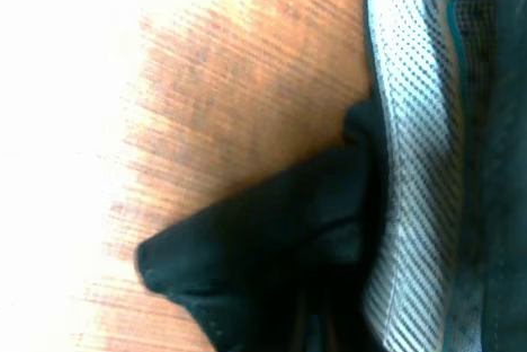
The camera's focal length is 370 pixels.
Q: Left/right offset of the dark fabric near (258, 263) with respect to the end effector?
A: Left: 1.4 centimetres.
